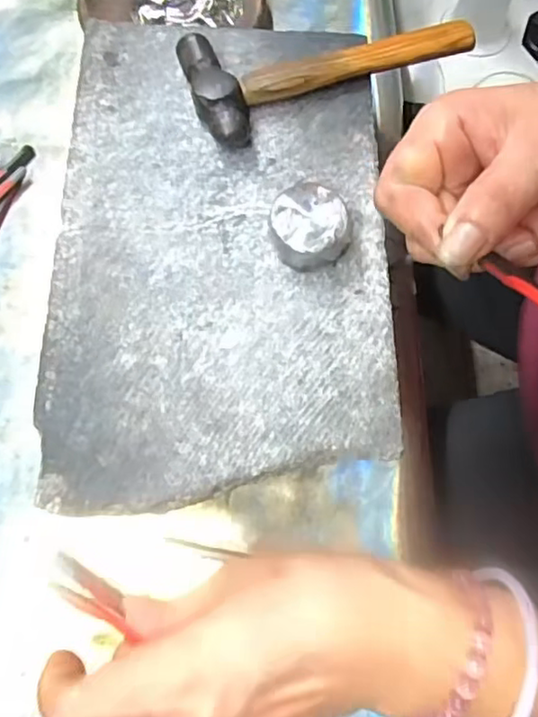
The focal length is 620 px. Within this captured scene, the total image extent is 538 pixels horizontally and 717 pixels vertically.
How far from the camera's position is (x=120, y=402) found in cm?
27.3

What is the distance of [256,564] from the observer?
0.840 feet

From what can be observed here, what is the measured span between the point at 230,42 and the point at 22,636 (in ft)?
0.989

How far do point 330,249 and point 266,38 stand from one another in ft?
0.457

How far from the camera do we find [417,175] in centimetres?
22.8

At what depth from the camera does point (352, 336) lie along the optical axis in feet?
0.903

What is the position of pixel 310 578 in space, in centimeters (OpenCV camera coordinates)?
(1.9, 7.8, 24.1)

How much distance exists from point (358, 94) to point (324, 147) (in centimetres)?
3.8

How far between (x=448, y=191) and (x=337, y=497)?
0.157 metres

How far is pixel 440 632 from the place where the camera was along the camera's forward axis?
0.774 feet

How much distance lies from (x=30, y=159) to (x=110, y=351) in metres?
0.163

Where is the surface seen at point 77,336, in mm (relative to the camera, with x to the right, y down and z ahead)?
(-78, -13, 281)

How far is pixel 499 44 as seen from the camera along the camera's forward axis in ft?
2.997

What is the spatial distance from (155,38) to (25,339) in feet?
0.566

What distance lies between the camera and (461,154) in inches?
9.07

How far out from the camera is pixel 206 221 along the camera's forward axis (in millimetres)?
294

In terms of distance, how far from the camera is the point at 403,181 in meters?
0.228

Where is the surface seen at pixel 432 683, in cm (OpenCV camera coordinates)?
(6.3, 11.7, 23.9)
